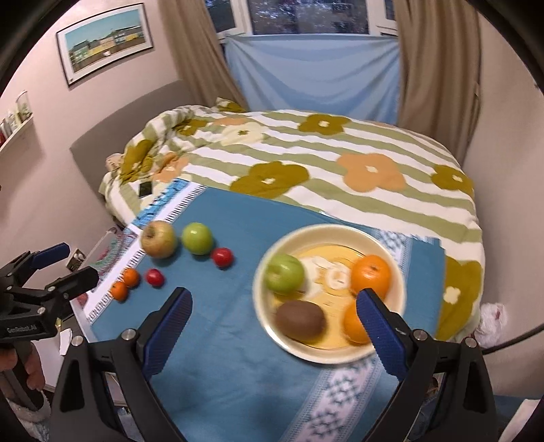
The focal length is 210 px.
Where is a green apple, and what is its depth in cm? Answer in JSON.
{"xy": [284, 273], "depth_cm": 25.1}
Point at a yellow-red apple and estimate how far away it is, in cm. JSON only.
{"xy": [158, 238], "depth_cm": 32.2}
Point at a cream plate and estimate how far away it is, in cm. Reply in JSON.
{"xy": [325, 276], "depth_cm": 29.0}
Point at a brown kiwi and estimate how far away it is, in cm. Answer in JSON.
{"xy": [299, 320], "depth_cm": 22.1}
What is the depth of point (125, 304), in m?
0.30
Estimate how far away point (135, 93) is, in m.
1.03
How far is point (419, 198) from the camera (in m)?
0.59
